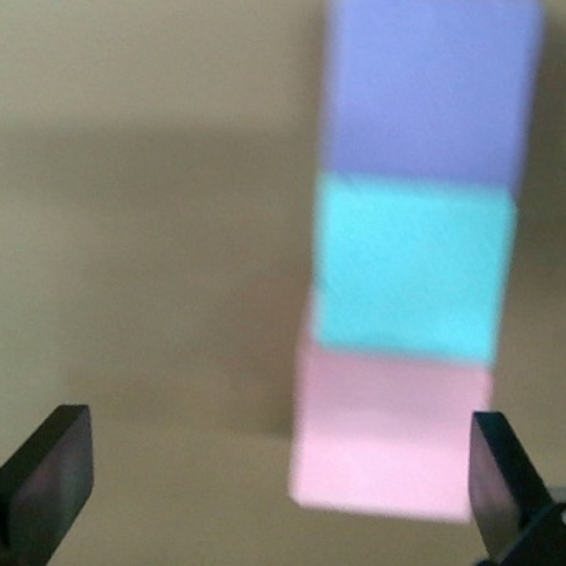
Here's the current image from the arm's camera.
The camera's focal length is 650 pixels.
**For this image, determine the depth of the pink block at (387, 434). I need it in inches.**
8.8

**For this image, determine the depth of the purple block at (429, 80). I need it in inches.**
7.5

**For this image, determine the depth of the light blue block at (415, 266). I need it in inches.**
8.1

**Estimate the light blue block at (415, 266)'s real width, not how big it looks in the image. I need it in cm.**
6.0

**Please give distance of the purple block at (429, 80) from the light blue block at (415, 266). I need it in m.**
0.058

